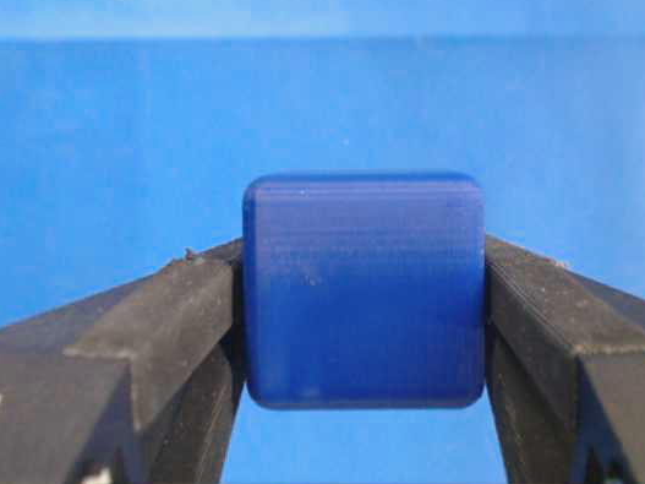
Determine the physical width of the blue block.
roughly 0.041 m

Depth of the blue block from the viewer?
0.132 m.

